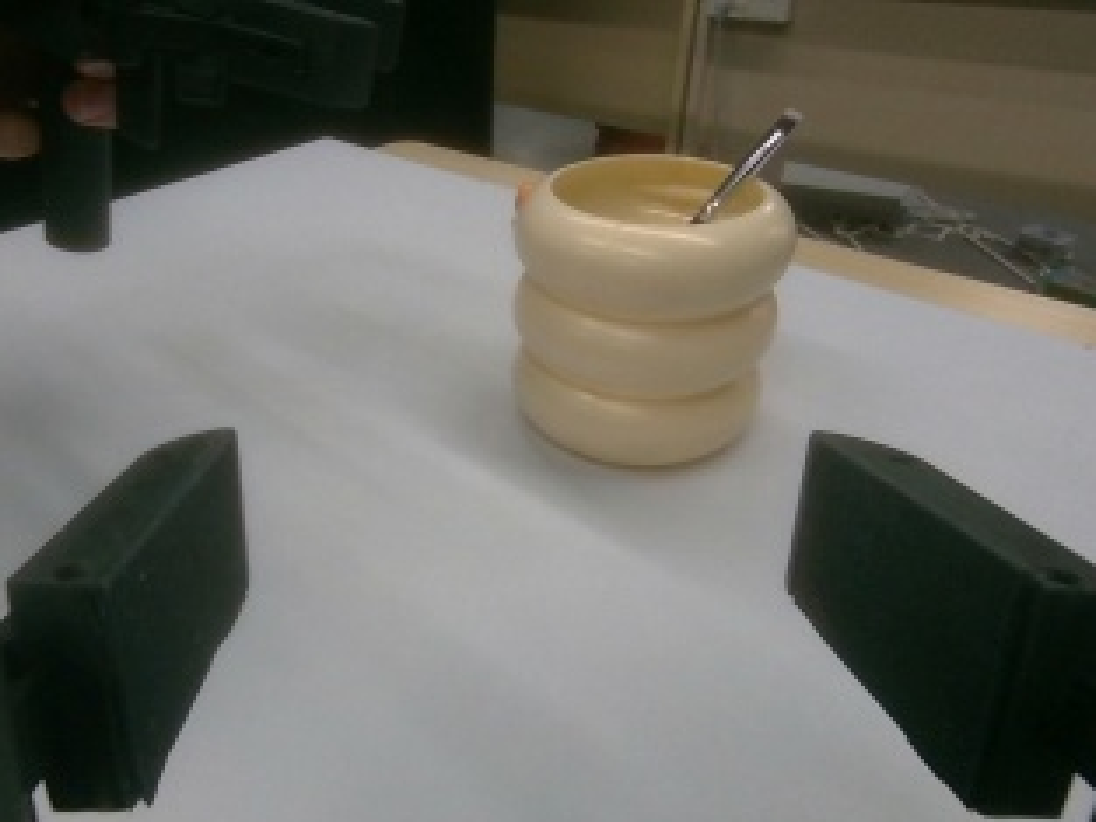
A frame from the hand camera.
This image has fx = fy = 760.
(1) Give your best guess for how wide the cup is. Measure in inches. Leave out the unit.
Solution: 3.7
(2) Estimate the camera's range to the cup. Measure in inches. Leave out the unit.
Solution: 10.1
